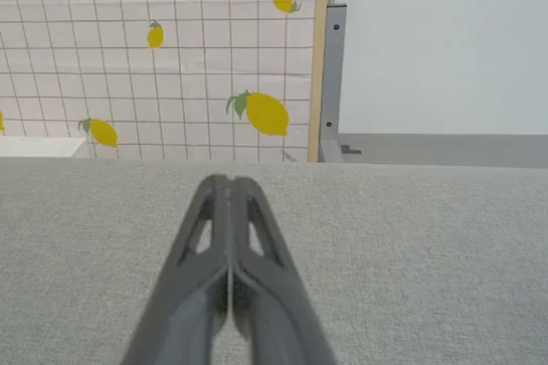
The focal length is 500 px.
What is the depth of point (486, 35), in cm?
100.0
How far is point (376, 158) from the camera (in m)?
1.15
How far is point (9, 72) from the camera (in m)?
1.00
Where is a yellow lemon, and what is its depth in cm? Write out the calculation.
Location: (266, 112)
Endpoints: (236, 95), (286, 127)
Span in the image = √((286 − 236)² + (127 − 95)²) = 59 px
Physical span ≈ 11.5 cm
Distance from the camera = focal length × physical span / span in the image = 500 × 11.5 / 59 = 97.5 cm
